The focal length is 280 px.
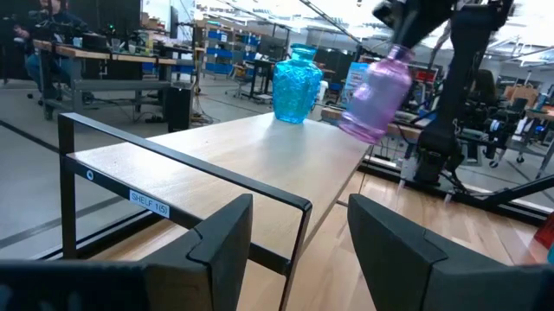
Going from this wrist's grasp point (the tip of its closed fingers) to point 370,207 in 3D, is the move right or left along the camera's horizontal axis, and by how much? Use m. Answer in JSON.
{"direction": "right", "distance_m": 0.019}

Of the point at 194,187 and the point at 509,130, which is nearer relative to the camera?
the point at 194,187

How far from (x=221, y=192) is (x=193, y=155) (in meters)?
0.07

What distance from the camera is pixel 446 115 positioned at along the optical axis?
2.036 feet

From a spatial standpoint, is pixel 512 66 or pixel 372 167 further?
pixel 512 66

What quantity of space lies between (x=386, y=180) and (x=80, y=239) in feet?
2.14

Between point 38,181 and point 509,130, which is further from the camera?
point 38,181

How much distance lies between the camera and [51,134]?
2.85m

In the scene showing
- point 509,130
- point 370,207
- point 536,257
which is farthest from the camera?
point 509,130

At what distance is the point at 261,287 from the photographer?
1.034ft

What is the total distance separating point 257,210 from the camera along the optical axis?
0.613 ft

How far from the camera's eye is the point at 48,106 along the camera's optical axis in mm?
3235

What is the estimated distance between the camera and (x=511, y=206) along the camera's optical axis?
0.65 m

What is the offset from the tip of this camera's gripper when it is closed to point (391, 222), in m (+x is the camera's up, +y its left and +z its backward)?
(0.001, -0.022, 0.031)

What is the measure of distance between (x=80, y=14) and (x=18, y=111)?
138.7 cm

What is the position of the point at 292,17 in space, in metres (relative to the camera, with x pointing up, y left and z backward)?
(2.339, -0.220, -4.643)

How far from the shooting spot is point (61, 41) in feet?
9.40

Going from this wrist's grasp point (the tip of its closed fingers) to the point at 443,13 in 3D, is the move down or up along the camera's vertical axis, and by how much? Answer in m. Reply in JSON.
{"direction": "up", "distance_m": 0.205}

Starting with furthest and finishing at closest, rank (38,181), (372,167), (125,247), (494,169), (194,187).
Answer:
(494,169) > (38,181) > (372,167) > (125,247) > (194,187)

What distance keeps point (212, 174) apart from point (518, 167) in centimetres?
595.8

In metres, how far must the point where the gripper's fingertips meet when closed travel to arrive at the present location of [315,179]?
0.15

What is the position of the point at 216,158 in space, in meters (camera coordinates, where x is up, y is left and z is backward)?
(0.000, 0.058, -0.262)

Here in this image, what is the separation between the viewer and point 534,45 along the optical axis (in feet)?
13.54

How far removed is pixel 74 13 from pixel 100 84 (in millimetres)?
1041

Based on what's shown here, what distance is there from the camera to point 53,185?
2.03 meters

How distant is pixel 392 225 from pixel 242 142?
0.855ft

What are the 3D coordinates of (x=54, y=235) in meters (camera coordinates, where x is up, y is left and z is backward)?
(-0.436, 1.261, -1.563)
